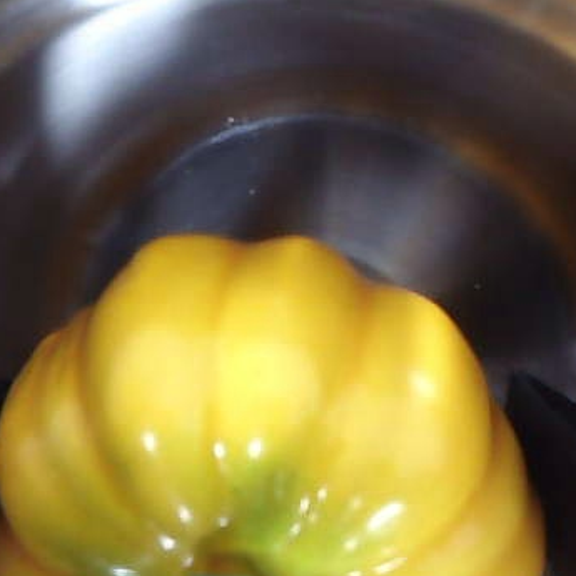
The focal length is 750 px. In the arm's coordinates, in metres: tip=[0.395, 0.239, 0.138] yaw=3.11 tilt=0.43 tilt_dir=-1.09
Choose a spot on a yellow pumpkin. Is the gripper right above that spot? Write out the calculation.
Yellow pumpkin: pixel (262, 443)
Where the gripper would land: (266, 402)
Offset right in the image ≈ 0.007 m
Offset up in the image ≈ 0.004 m
Image right, in the arm's axes = (cos(yaw), sin(yaw)) = (cos(3.11), sin(3.11)) = (-1.000, 0.032)
Image up, in the arm's axes = (-sin(yaw), cos(yaw)) = (-0.032, -1.000)
Move = offset right · image right + offset up · image up = 0.007 · (-1.000, 0.032) + 0.004 · (-0.032, -1.000) = (-0.007, -0.004) m
Target = tip + move = (0.395, 0.239) + (-0.007, -0.004) = (0.388, 0.235) m
Distance to move = √((-0.007)² + (-0.004)²) = 0.008 m
Lined up (within 0.02 m)? 0.008 < 0.02, so yes
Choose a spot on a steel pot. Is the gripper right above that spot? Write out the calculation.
Steel pot: pixel (262, 7)
Where the gripper would land: (266, 402)
Offset right in the image ≈ -0.002 m
Offset up in the image ≈ 0.065 m
Image right, in the arm's axes = (cos(yaw), sin(yaw)) = (cos(3.11), sin(3.11)) = (-1.000, 0.032)
Image up, in the arm's axes = (-sin(yaw), cos(yaw)) = (-0.032, -1.000)
Move = offset right · image right + offset up · image up = -0.002 · (-1.000, 0.032) + 0.065 · (-0.032, -1.000) = (0.000, -0.065) m
Target = tip + move = (0.395, 0.239) + (0.000, -0.065) = (0.395, 0.174) m
Distance to move = √(0.000² + (-0.065)²) = 0.065 m
Lined up (within 0.02 m)? 0.065 ≥ 0.02, so no
